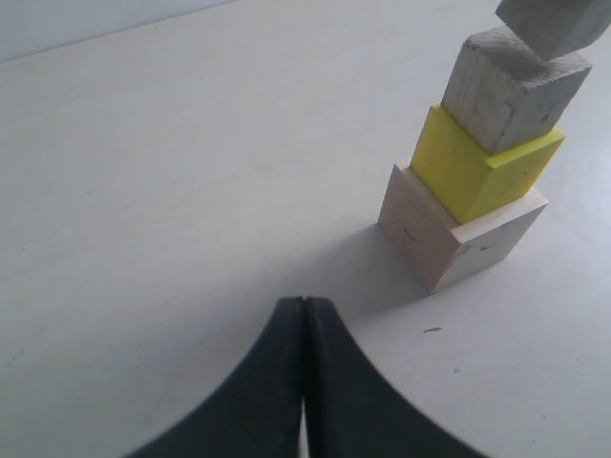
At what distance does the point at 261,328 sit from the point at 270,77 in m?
0.293

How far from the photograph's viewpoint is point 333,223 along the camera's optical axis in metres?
0.417

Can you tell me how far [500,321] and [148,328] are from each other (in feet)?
0.888

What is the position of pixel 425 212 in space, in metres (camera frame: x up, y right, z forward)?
(-0.003, 0.088, 0.340)

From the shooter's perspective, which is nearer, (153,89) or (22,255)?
(22,255)

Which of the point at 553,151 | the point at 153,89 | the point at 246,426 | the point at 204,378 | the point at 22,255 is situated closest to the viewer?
the point at 246,426

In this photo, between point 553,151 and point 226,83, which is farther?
point 226,83

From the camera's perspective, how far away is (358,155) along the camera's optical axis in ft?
1.528

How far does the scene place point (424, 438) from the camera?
63 millimetres

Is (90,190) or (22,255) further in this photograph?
(90,190)

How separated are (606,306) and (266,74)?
15.57 inches

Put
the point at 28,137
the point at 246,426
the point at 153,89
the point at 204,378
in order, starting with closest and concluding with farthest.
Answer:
1. the point at 246,426
2. the point at 204,378
3. the point at 28,137
4. the point at 153,89

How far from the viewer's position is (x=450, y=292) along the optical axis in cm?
38.2

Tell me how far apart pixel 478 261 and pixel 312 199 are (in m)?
0.151

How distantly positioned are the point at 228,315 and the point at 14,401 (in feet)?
0.501

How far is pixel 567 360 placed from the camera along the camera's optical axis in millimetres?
353

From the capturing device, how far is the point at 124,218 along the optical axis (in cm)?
41.2

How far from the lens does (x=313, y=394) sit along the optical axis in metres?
0.092

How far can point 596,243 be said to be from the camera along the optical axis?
414 mm

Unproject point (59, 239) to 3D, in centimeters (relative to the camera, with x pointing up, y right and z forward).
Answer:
(-2.7, -20.5, 39.7)

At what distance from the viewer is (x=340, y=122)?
1.613 ft

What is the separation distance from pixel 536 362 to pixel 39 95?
0.526 metres

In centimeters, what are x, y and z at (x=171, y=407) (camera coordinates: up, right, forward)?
(-13.7, -9.0, 32.3)
